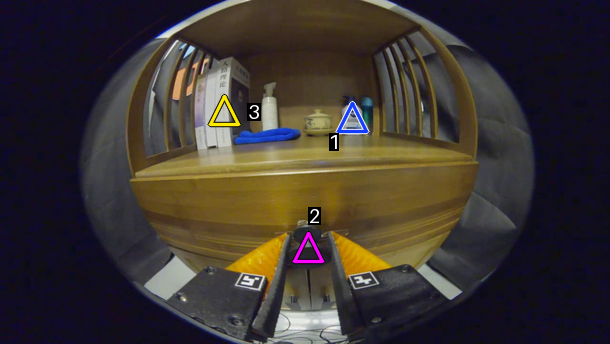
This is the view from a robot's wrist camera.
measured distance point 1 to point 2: 15.9 in
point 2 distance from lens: 4.2 in
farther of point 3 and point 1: point 1
